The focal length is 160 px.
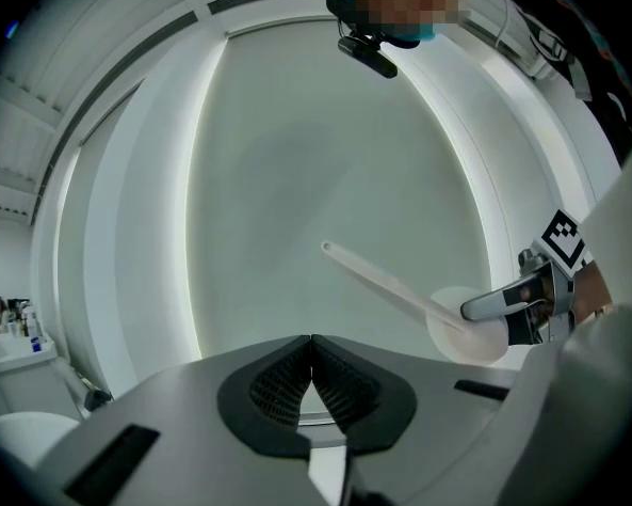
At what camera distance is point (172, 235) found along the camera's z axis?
32.4 centimetres

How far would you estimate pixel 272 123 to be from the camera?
357mm

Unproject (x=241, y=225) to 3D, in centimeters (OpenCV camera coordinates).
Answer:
(-16.6, -6.1, 33.6)

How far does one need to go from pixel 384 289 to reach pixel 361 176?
25.1cm

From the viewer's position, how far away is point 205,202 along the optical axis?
0.345 m

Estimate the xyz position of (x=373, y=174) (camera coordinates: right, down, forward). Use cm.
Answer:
(13.1, -17.8, 33.5)

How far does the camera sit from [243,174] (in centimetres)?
34.6

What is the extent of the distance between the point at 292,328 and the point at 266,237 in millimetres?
200

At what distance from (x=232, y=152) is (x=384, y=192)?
390mm

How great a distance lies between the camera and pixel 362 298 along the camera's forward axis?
1.039 ft

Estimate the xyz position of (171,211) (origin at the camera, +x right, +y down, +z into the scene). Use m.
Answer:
(-0.373, -0.109, 0.324)

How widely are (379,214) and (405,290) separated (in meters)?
0.173

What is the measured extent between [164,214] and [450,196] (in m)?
0.712

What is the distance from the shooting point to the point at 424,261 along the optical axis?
1.042ft

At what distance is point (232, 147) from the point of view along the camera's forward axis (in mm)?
355

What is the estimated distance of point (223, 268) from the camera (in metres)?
0.331

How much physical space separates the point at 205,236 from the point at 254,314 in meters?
0.218

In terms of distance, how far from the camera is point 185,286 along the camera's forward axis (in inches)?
13.04
